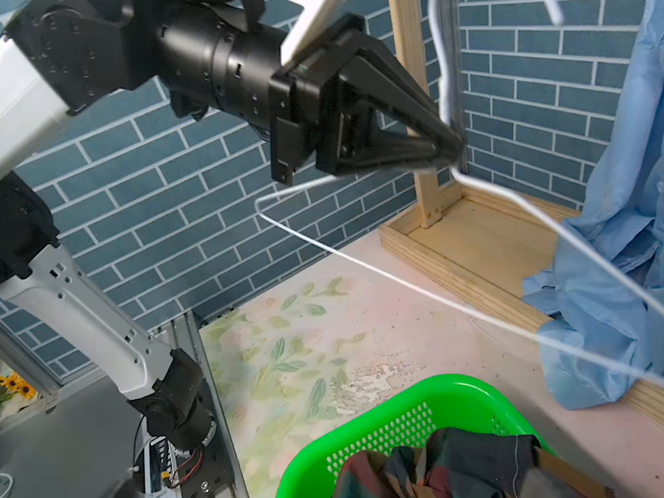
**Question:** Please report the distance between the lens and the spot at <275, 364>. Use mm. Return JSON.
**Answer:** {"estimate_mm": 660}

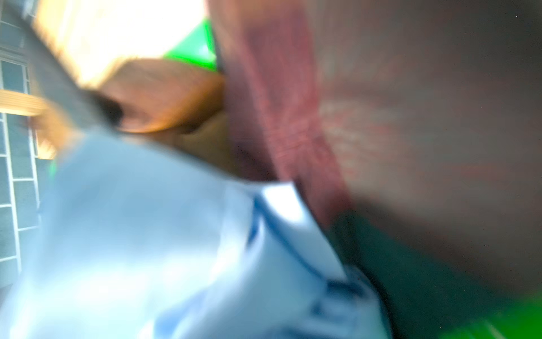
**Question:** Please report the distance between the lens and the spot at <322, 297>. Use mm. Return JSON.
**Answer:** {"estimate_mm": 56}

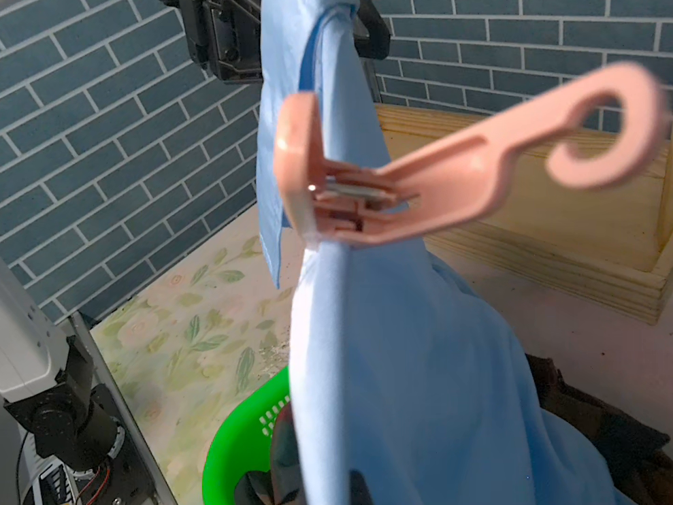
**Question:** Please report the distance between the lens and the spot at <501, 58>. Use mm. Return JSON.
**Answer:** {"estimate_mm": 761}

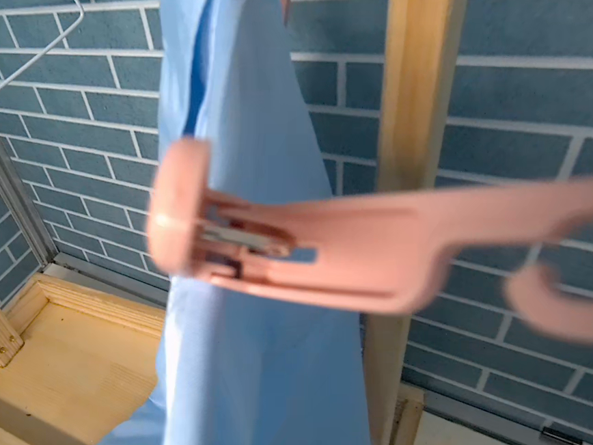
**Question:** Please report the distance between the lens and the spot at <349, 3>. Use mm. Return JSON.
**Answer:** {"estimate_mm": 378}

